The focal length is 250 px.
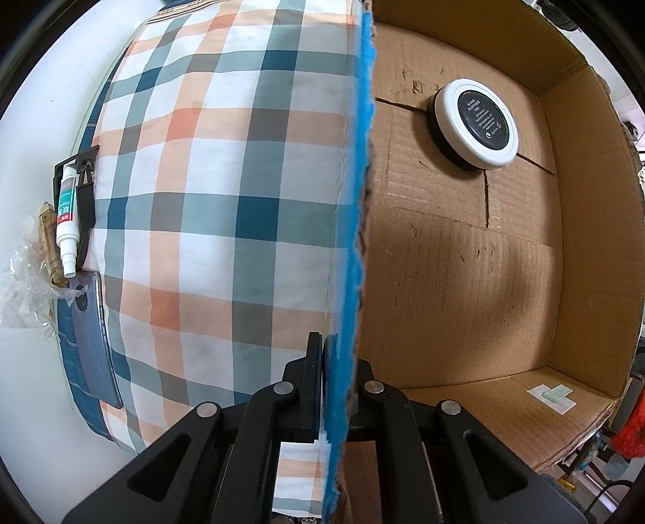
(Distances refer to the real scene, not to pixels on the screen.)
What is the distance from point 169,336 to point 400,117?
247 millimetres

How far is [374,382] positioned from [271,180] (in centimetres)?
14.0

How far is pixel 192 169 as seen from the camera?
0.15m

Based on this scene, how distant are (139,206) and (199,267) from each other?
0.08m

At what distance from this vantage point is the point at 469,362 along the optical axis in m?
0.16

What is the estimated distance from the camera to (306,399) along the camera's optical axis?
0.07m

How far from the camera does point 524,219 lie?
160mm

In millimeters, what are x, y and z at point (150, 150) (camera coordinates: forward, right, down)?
(153, -148, -105)

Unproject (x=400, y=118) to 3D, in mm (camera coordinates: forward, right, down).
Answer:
(153, 57, -116)

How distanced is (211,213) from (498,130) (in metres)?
0.22

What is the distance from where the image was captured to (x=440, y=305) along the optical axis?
161 millimetres

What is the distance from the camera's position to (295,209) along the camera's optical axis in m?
0.16

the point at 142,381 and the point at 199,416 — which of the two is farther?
the point at 142,381

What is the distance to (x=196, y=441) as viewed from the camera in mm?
46

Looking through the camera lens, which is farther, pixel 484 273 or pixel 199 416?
pixel 484 273

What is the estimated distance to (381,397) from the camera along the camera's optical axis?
68 millimetres

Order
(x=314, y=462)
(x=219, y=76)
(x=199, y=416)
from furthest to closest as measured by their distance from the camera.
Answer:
(x=314, y=462) → (x=219, y=76) → (x=199, y=416)

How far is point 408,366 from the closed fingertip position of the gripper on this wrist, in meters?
0.08

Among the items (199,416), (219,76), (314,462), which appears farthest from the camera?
(314,462)

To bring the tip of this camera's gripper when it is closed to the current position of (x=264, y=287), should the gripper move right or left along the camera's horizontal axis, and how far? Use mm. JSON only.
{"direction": "left", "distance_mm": 40}

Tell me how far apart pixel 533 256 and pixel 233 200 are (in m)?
0.25

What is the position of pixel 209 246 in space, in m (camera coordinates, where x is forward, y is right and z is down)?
(0.160, -0.081, -0.019)

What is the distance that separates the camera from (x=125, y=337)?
164 mm

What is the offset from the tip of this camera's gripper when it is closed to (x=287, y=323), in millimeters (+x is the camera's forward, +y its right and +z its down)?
(35, -25, 0)

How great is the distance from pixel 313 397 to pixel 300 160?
0.15 m

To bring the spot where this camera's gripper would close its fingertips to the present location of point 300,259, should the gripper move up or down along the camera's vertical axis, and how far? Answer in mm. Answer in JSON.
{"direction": "up", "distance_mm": 44}
